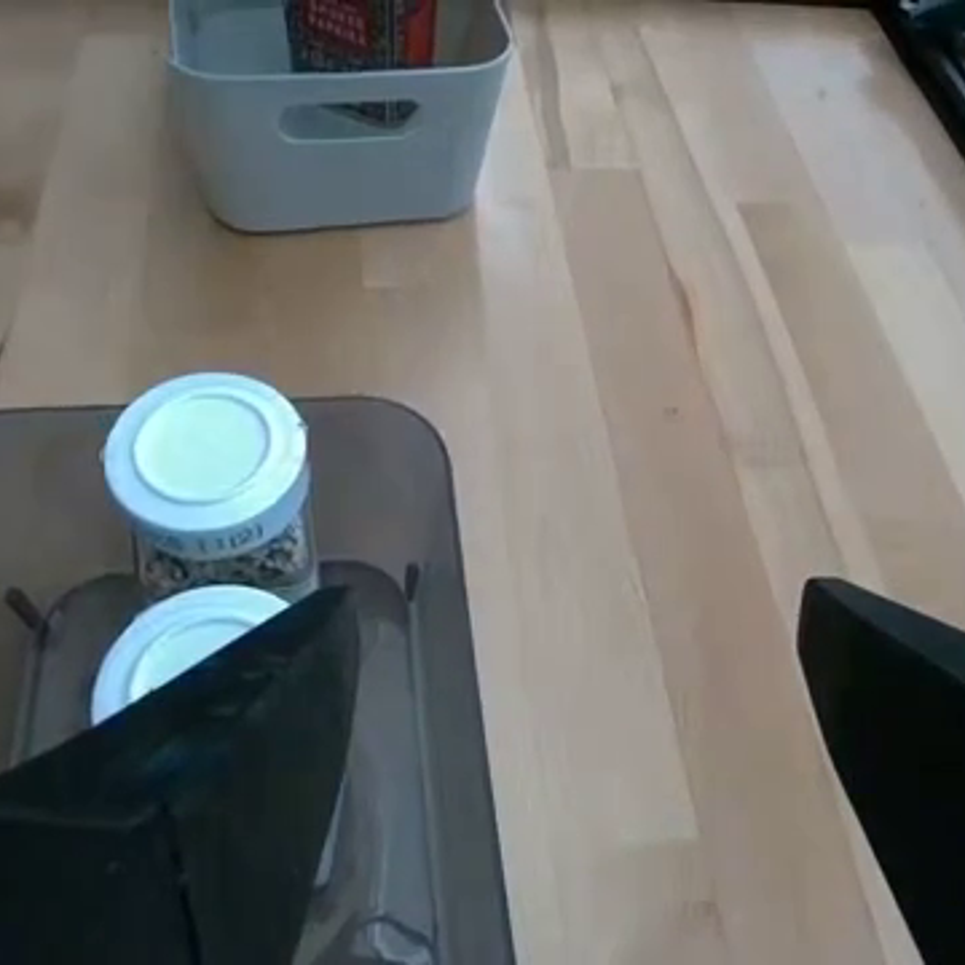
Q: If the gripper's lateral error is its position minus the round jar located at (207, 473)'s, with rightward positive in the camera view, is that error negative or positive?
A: positive
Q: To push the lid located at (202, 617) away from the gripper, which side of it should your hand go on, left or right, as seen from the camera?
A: right
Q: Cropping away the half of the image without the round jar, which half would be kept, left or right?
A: left
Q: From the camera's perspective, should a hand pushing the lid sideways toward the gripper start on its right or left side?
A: left
